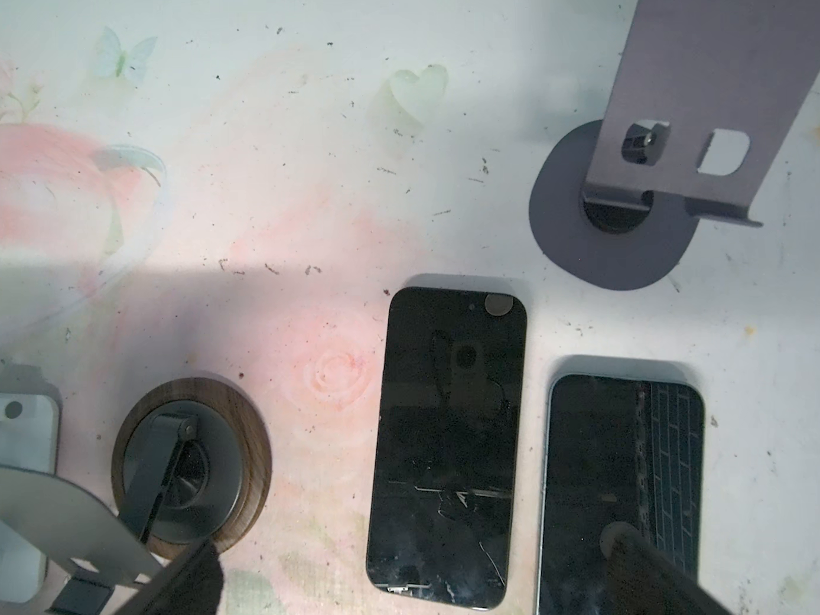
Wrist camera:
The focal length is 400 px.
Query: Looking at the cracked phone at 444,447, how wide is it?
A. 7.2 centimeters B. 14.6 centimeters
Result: A.
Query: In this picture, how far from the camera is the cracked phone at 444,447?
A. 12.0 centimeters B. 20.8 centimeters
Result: B.
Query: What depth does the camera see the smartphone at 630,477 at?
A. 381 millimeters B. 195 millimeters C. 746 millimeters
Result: B.
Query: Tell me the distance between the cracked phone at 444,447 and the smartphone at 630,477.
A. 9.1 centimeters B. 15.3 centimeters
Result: A.
